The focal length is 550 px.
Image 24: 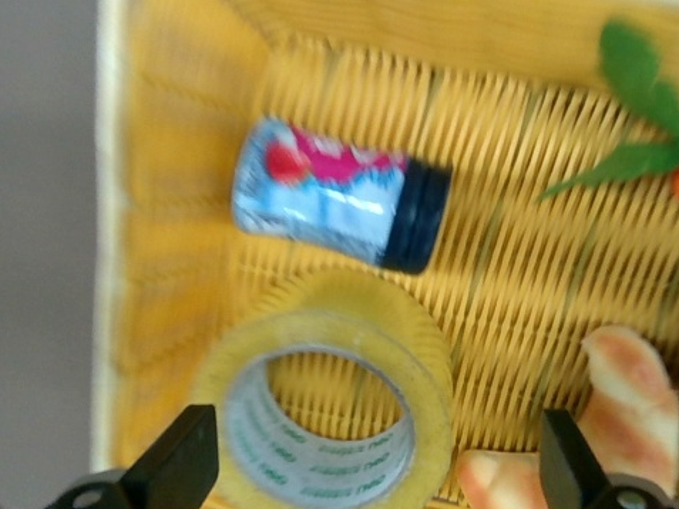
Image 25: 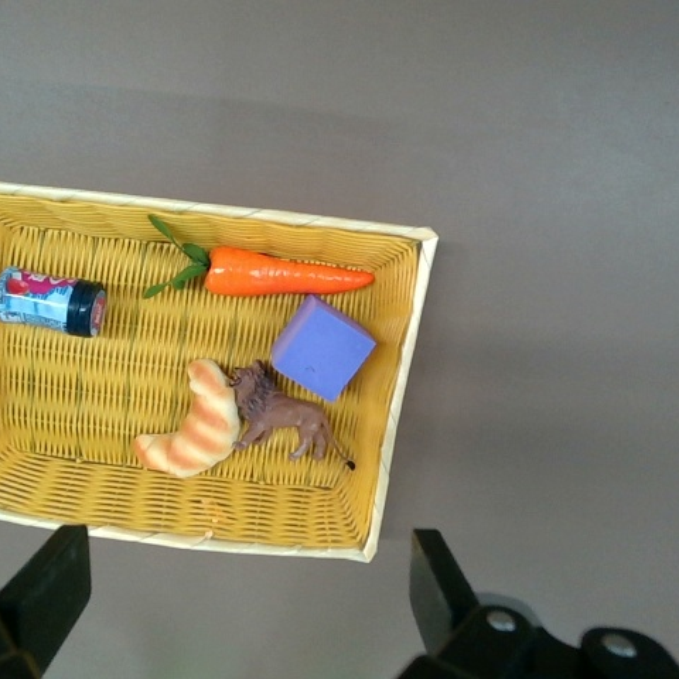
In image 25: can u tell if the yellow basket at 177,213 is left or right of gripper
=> The side of the gripper that the yellow basket at 177,213 is on is the left.
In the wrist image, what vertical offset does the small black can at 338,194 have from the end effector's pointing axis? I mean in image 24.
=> To bring the jaws onto the small black can at 338,194 vertically in the wrist view, the gripper should travel 6.5 centimetres up.
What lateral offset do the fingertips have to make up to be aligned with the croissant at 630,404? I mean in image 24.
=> Centering the tool tip on the croissant at 630,404 calls for a sideways translation of 10.3 centimetres right.
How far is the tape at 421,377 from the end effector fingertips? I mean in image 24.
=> The Euclidean distance from the gripper fingertips to the tape at 421,377 is 5.6 centimetres.
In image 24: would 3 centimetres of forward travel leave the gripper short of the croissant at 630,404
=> Yes.
